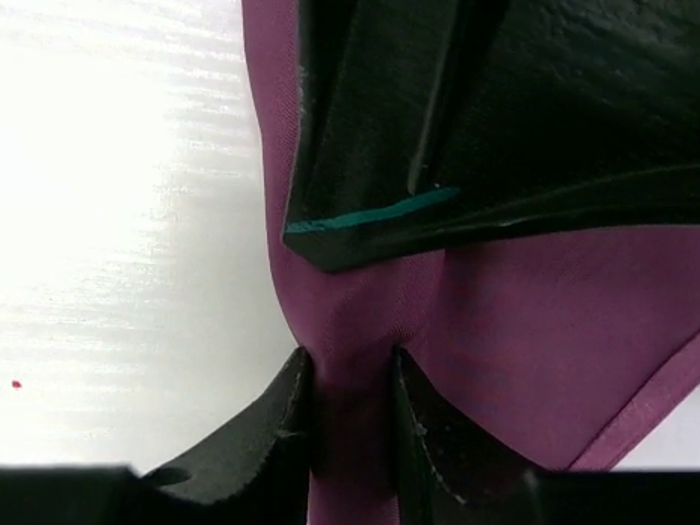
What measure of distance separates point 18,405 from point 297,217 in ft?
0.285

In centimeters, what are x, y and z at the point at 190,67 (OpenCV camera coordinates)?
(-3.4, -4.1, 12.6)

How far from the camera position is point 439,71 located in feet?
0.259

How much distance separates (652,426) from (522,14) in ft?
0.489

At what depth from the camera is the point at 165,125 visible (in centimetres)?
12.9

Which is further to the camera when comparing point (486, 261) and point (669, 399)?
point (669, 399)

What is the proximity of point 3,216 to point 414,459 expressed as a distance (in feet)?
0.338

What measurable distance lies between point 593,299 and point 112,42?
134mm

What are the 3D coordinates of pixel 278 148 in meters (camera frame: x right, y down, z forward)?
(-0.016, -0.025, 0.131)

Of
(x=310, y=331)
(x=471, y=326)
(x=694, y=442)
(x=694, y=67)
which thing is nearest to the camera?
(x=694, y=67)

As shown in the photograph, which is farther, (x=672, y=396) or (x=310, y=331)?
(x=672, y=396)

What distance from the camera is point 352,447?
0.439ft

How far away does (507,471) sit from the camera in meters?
0.076

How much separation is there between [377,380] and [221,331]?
4.1cm

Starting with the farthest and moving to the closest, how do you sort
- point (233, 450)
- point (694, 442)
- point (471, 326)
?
point (694, 442) > point (471, 326) > point (233, 450)

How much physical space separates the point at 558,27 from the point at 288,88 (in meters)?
0.069

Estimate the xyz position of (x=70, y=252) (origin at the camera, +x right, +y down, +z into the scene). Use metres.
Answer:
(-0.063, -0.002, 0.133)

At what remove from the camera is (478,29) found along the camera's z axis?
0.075 meters

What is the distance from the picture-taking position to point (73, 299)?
0.136m

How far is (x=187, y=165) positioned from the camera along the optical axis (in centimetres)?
13.2

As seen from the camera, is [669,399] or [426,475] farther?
[669,399]

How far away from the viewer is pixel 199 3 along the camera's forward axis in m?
0.123

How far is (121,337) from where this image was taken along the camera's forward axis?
0.141 metres
